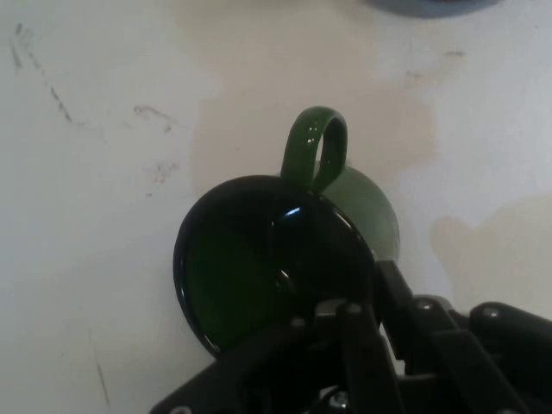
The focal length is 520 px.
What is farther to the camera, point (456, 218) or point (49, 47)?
point (49, 47)

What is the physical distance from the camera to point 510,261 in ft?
0.93

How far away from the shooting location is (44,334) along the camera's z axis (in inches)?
13.34

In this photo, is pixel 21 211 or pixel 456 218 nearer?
pixel 456 218

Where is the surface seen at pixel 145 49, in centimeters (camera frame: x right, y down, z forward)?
(-8.5, -10.1, 33.8)

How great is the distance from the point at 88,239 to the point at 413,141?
0.692 feet

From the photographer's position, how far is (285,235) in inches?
8.84

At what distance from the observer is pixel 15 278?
34.6cm

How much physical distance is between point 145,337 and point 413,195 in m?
0.18

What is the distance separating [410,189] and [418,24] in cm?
9.6

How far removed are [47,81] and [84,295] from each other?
5.68 inches

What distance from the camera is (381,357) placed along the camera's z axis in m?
0.11

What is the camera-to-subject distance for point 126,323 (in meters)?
0.33

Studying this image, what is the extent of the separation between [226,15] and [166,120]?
0.248ft

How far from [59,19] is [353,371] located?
335 mm

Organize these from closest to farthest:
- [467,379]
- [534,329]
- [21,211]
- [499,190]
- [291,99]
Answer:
[467,379] < [534,329] < [499,190] < [291,99] < [21,211]

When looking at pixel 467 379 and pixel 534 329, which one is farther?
pixel 534 329

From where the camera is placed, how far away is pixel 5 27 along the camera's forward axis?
1.185ft

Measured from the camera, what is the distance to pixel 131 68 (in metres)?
0.34

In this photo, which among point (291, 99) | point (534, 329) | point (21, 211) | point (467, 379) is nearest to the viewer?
point (467, 379)

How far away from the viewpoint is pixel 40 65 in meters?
0.35

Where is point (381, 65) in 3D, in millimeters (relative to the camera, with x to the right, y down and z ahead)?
(61, -82, 306)

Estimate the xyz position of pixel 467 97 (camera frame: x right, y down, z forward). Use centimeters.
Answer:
(10.7, -6.1, 29.5)
